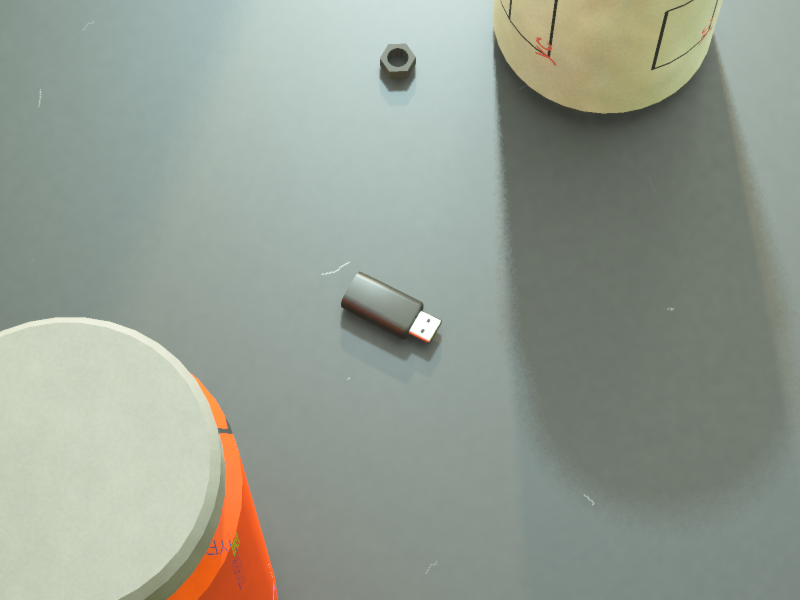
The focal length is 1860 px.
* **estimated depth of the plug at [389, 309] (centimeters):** 53.8
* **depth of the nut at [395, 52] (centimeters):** 57.5
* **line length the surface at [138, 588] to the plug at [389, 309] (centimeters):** 18.2
